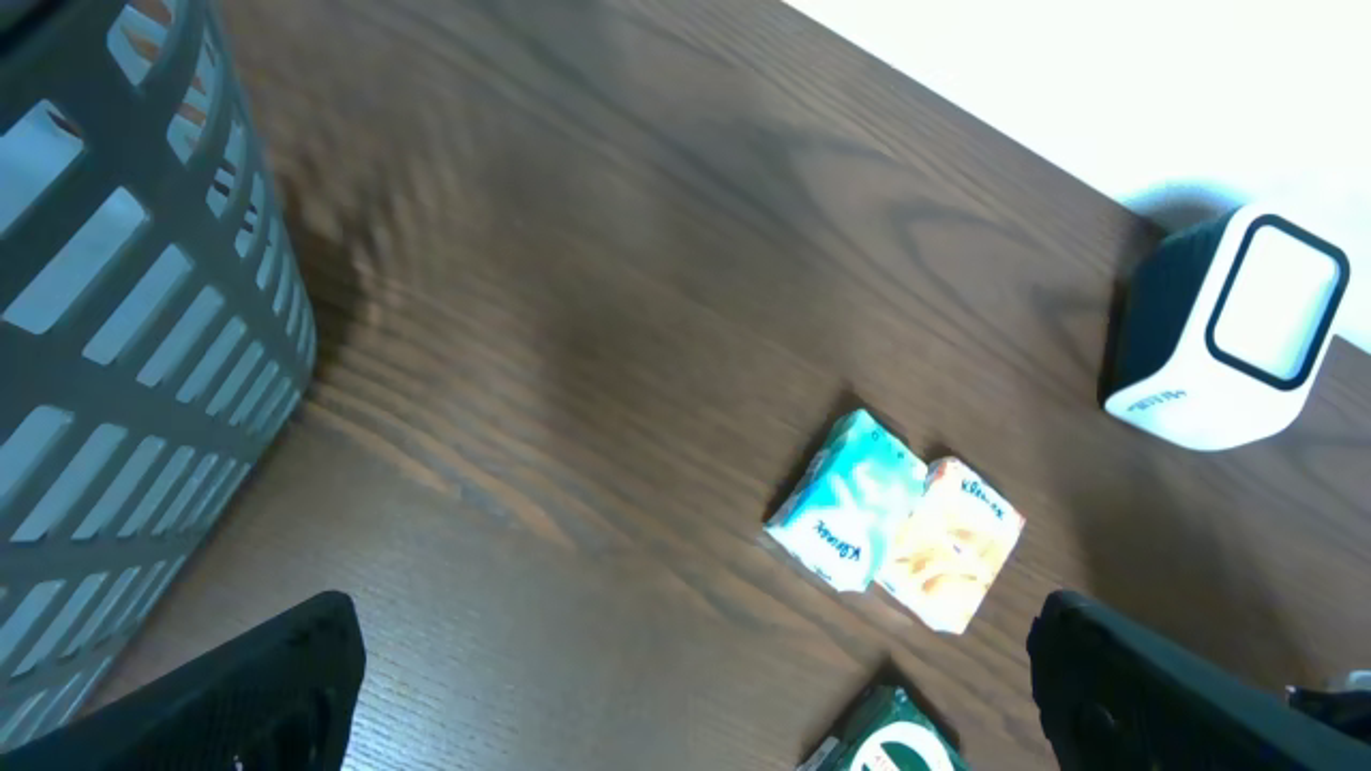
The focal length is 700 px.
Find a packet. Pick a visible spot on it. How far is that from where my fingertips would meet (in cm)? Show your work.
Where the fingertips would meet: at (683, 633), depth ≈ 9.5 cm
Packet: at (853, 495), depth ≈ 33.2 cm
Forward = object depth - fingertip depth = 33.2 - 9.5 = 23.7 cm
Right of the fingertips ≈ 7.9 cm
Down from the fingertips ≈ 1.8 cm
Distance = sqrt(forward^2 + right^2 + down^2) = sqrt(23.7^2 + 7.9^2 + 1.8^2) = 25.0 cm
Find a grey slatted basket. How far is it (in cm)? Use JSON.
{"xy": [155, 318], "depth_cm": 18.5}
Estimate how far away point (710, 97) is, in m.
0.404
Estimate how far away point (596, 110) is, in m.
0.383
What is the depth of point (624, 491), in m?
0.337
